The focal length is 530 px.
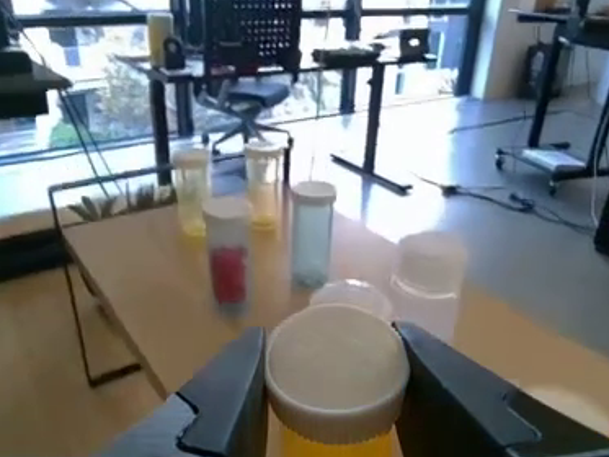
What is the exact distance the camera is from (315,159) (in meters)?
3.676

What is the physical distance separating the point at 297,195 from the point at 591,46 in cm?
317.3

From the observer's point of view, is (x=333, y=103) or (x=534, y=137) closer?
(x=534, y=137)

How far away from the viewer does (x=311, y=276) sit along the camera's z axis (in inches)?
12.35

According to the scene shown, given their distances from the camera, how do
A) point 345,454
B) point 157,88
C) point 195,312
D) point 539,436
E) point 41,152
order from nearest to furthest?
point 539,436, point 345,454, point 195,312, point 157,88, point 41,152

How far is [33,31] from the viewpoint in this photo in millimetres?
3257

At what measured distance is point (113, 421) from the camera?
15.78 inches

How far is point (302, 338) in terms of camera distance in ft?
0.308

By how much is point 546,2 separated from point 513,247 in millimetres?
1576

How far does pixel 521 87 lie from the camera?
17.545 ft

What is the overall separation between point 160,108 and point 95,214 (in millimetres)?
2180

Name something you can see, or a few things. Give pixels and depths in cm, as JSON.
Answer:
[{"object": "white cap", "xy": [335, 410], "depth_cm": 8.3}]

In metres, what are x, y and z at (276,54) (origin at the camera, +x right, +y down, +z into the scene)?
(-0.132, -0.802, 2.489)

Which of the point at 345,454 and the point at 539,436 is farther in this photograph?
the point at 345,454

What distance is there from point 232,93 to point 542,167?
2.036 m

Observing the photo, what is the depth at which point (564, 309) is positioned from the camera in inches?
82.52

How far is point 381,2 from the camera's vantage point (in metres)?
4.500

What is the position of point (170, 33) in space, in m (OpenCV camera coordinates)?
(-0.595, -0.860, 2.355)
